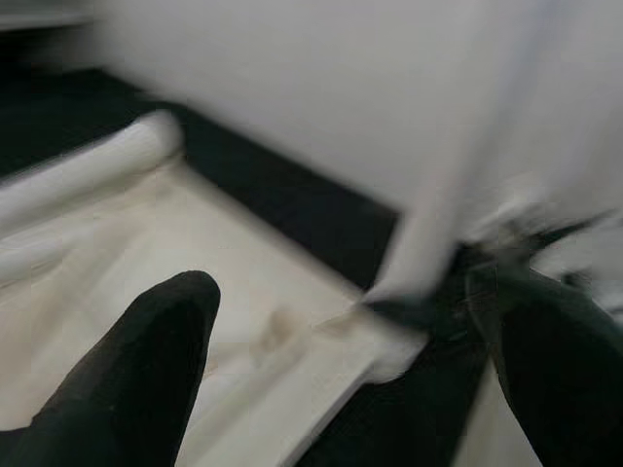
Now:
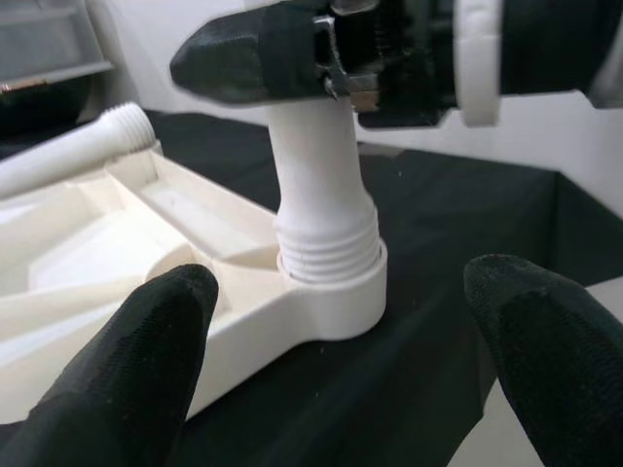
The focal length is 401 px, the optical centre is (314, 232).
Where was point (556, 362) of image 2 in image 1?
on the gripper
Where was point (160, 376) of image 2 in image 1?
on the gripper
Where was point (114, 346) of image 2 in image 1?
on the gripper
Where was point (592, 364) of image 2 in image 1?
on the gripper
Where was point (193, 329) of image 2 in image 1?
on the gripper
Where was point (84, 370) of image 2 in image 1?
on the gripper
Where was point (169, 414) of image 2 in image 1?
on the gripper
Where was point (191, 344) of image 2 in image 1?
on the gripper
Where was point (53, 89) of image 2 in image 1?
out of view
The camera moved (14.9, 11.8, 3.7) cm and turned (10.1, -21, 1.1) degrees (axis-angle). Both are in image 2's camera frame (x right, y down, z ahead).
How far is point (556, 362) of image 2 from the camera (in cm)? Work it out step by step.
In image 1: it moves with the camera, so can't triangulate
Estimated depth ~ 7.0 cm
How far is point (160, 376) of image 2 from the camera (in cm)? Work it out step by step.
In image 1: it moves with the camera, so can't triangulate
Estimated depth ~ 6.8 cm
